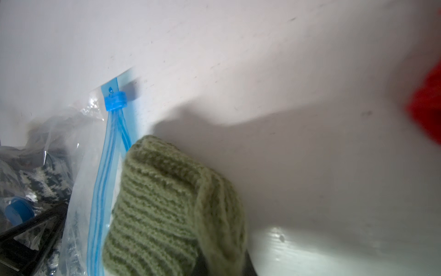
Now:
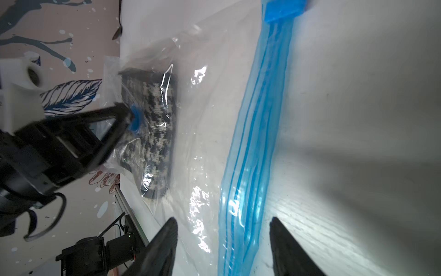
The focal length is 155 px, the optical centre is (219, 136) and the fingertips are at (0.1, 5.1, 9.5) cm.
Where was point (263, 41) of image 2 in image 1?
[109, 125]
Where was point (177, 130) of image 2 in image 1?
[68, 208]
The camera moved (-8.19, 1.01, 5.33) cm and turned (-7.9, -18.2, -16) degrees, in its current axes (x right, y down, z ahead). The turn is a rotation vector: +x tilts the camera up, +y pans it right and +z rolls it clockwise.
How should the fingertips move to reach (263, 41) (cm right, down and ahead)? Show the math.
In image 1: (109, 125)
Lens distortion: small
Corrected for the turn = (109, 125) rotated by (7.9, 18.2, 16) degrees = (177, 86)
Disparity in x = 177 - 263 = -86 px
Pixels from centre = 177 - 219 = -42 px
Depth = (focal length × move right - pixels from centre × move ahead) / disparity = (155 × (-8.19) - (-42) × 5.33) / (-86) = (-1269.45 - (-223.86)) / (-86) = -1045.59 / (-86) = 12.2 cm
Right of the camera ≈ 3.4 cm
Down from the camera ≈ -7.0 cm
From the fingertips = (right, down, depth) - fingertips = (3.4, -7.0, 12.2) - (0.1, 5.1, 9.5) = (3.3, -12.1, 2.7) cm
Would closing now pinch that exact spot? no
